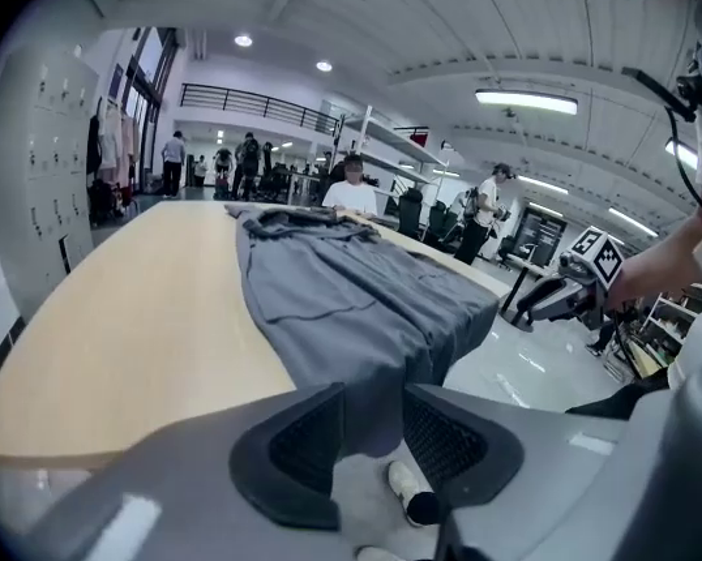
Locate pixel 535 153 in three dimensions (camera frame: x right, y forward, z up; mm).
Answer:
(3530, 2550, 2599)

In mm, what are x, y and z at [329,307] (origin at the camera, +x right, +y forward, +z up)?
(-24, 219, -30)

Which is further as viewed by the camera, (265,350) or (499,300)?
(499,300)

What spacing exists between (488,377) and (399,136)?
9.933 ft

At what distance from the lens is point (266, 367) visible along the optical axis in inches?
5.47

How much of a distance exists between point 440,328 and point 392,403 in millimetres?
108

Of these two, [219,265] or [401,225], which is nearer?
[219,265]

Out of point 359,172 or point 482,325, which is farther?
point 359,172

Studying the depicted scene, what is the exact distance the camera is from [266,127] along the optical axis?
616.1 cm

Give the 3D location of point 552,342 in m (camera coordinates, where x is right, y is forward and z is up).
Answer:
(2.597, 1.736, -0.783)

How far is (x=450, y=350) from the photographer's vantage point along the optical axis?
23.8 cm

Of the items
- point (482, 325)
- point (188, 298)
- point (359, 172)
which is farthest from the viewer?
point (359, 172)

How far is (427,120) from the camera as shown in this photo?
3.318m

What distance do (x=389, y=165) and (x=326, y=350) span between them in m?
3.030

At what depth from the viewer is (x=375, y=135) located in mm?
2570

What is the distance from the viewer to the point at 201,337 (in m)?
0.149

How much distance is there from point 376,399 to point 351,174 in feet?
6.642

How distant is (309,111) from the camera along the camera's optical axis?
6.638 m

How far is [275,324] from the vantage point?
179 millimetres

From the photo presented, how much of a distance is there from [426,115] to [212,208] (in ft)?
14.552

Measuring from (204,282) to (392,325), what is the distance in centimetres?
23.6

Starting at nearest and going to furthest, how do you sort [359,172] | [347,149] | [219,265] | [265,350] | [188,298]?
[265,350] → [188,298] → [219,265] → [359,172] → [347,149]

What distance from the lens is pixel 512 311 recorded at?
7.563ft
